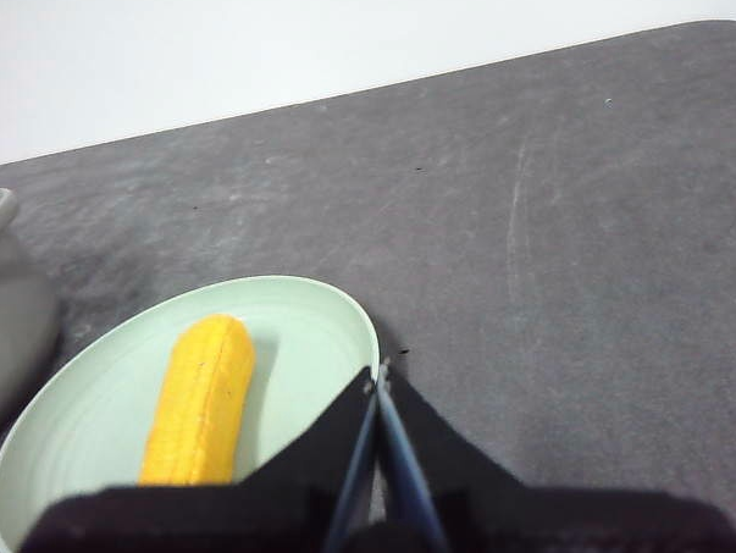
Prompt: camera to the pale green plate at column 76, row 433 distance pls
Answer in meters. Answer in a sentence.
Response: The distance between the lens and the pale green plate at column 76, row 433 is 0.311 m.

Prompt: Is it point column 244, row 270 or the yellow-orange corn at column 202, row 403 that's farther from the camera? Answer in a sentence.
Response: Of the two, point column 244, row 270 and the yellow-orange corn at column 202, row 403, the farther is point column 244, row 270.

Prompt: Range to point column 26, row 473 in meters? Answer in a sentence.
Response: In this image, the depth of point column 26, row 473 is roughly 0.282 m.

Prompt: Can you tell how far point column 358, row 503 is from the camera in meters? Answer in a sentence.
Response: The distance between the lens and point column 358, row 503 is 0.098 m.

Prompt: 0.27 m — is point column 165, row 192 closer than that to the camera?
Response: no

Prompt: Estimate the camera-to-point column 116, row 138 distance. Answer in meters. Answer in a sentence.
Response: Relative to the camera, point column 116, row 138 sits at a depth of 0.830 m.

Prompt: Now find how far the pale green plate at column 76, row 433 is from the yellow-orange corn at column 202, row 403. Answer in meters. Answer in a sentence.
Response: The Euclidean distance from the yellow-orange corn at column 202, row 403 to the pale green plate at column 76, row 433 measures 0.103 m.

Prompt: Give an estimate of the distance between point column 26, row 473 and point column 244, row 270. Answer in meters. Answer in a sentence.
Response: Point column 244, row 270 lies at a distance from point column 26, row 473 of about 0.197 m.

